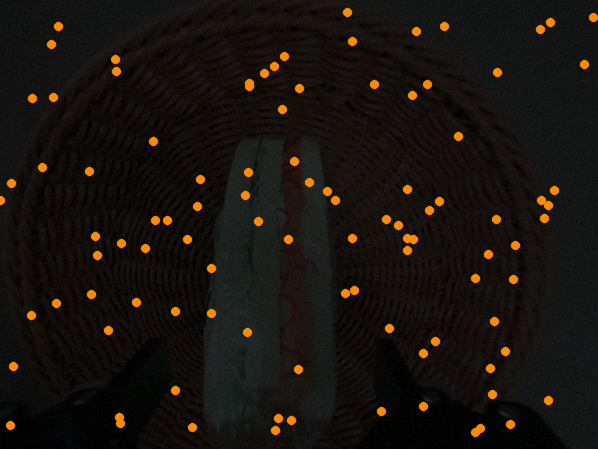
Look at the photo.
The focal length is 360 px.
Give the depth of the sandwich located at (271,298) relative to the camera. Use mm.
about 142mm
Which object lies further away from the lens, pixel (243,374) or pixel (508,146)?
pixel (508,146)
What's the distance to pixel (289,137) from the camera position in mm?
about 225mm
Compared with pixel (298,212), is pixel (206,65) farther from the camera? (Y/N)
Y
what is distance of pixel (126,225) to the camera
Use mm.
about 234mm
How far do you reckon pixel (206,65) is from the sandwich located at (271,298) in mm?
about 133mm
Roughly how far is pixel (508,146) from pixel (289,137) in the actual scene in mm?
about 121mm
